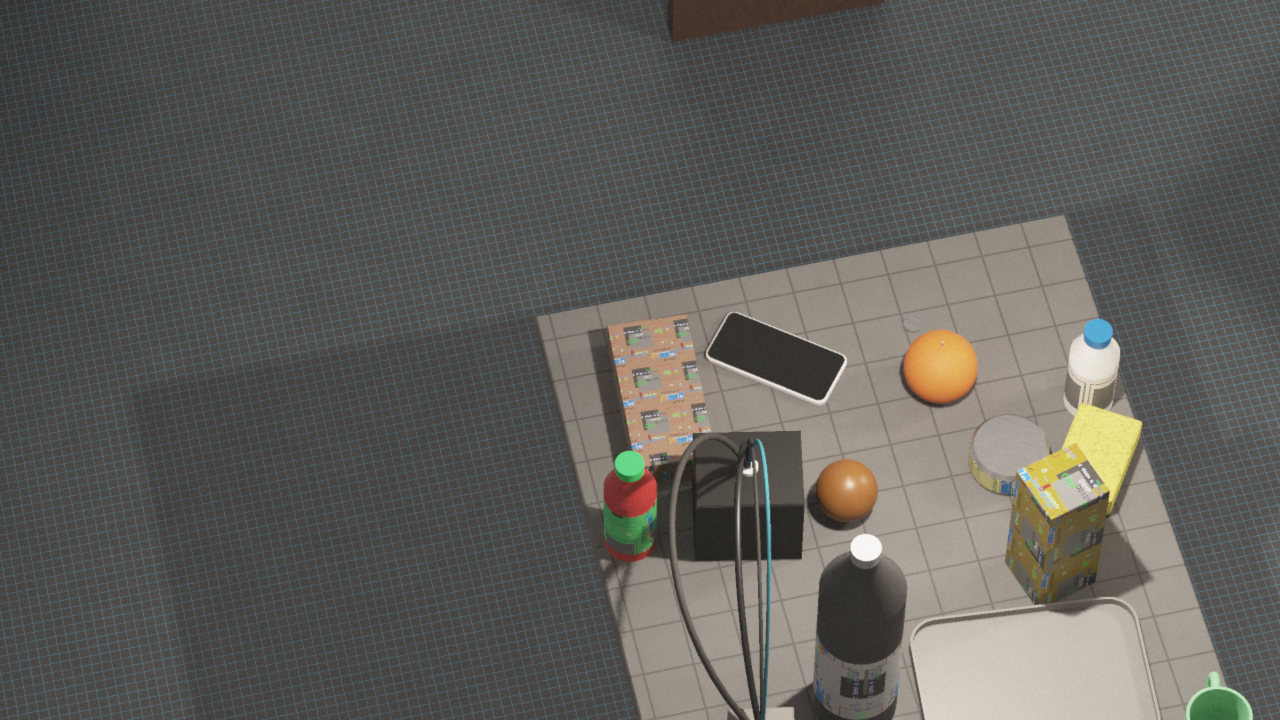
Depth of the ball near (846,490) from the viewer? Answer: approx. 4.63 m
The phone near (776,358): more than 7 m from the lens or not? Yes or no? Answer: no
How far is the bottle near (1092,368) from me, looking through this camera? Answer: approx. 4.67 m
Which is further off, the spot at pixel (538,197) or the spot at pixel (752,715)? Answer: the spot at pixel (538,197)
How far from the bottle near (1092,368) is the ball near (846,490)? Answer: approx. 0.30 m
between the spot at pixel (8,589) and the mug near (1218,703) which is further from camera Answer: the spot at pixel (8,589)
